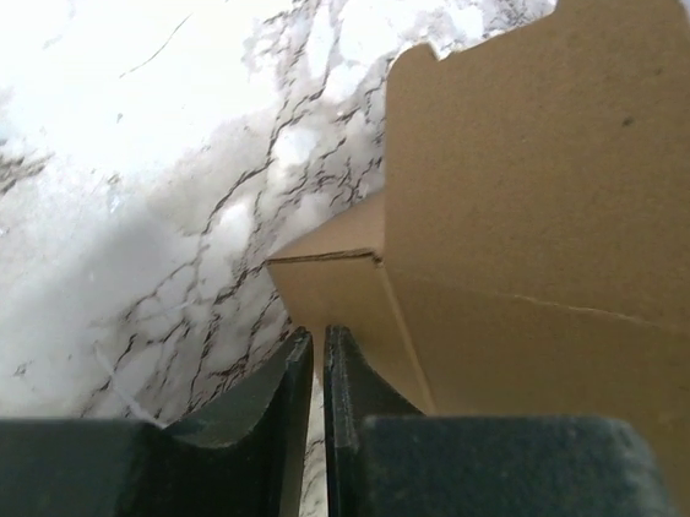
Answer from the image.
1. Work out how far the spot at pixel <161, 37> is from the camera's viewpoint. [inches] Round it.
6 inches
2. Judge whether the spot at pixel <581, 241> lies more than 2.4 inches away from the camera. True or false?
True
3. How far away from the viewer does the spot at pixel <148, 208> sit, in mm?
137 millimeters
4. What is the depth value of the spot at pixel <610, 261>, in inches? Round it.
3 inches
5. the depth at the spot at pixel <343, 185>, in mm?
191 millimeters
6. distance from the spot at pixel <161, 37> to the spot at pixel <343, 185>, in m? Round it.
0.08 meters
